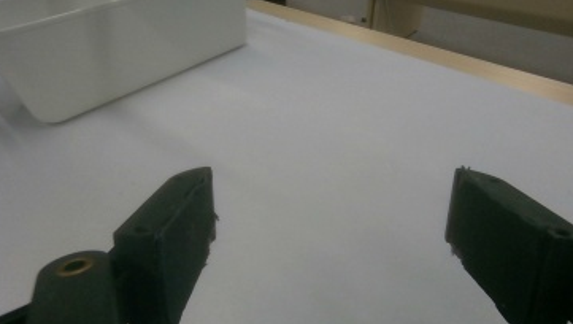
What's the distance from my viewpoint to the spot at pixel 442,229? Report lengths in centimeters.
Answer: 23.0 cm
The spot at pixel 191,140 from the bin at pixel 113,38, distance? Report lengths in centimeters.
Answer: 12.8 cm
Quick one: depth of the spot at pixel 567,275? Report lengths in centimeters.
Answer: 6.4 cm
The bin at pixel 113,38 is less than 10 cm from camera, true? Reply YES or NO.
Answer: NO
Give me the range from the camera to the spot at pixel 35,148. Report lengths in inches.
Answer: 12.3 in
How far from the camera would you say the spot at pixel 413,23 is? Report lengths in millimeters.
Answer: 2070 mm
